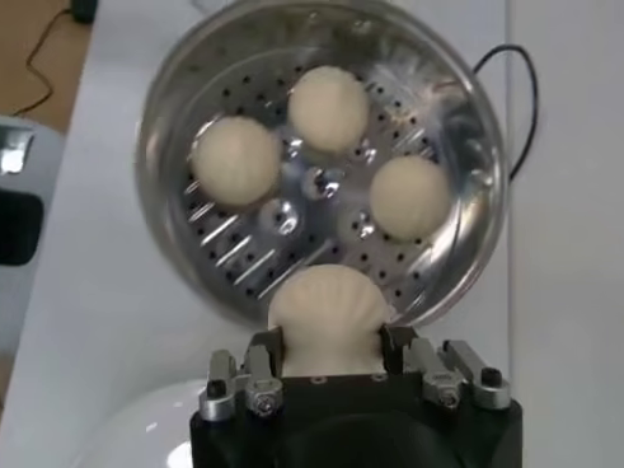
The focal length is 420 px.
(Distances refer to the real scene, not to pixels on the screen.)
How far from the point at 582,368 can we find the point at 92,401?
2.031 feet

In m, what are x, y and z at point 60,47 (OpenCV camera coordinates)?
(-0.786, -0.581, 1.305)

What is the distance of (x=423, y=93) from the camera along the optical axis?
410mm

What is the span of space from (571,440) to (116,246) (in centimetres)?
62.5

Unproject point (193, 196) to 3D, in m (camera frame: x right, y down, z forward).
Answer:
(-0.107, -0.034, 0.378)

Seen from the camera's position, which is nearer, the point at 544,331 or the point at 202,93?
the point at 202,93

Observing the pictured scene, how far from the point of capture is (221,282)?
368 millimetres

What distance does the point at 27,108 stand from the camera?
4.090 ft

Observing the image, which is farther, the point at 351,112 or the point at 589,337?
the point at 589,337

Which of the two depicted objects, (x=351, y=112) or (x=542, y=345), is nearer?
(x=351, y=112)

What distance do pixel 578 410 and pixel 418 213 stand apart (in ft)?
1.318

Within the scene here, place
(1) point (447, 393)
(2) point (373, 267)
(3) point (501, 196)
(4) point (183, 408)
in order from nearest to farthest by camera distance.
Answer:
1. (1) point (447, 393)
2. (3) point (501, 196)
3. (2) point (373, 267)
4. (4) point (183, 408)

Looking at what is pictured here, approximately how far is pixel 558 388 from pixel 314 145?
46.2cm

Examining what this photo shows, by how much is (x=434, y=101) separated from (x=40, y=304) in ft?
1.579

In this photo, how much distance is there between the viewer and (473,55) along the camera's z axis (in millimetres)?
634

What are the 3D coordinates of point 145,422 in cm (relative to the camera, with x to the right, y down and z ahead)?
(-18.2, 20.6, 45.2)

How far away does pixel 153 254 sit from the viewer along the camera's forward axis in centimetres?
50.8

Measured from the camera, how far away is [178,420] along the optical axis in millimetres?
458

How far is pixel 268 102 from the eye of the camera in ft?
1.342

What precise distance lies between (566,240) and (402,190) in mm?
369

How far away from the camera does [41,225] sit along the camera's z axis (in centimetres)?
95.7

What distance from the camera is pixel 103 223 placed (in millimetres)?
506

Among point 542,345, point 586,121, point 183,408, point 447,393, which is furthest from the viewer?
point 586,121
